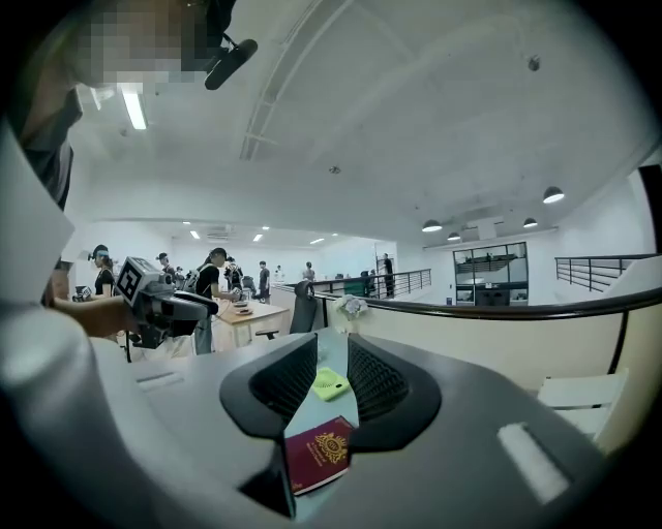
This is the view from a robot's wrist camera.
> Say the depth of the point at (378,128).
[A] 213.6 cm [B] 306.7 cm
[A] 213.6 cm
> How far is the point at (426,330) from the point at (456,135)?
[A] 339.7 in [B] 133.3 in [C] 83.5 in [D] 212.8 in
[B] 133.3 in
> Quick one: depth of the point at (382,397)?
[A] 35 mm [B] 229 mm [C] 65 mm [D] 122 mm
[C] 65 mm
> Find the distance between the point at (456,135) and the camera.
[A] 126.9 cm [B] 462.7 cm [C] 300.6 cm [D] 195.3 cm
[D] 195.3 cm
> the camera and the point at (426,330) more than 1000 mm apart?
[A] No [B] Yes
[A] No
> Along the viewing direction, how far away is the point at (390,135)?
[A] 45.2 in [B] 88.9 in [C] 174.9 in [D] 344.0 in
[B] 88.9 in
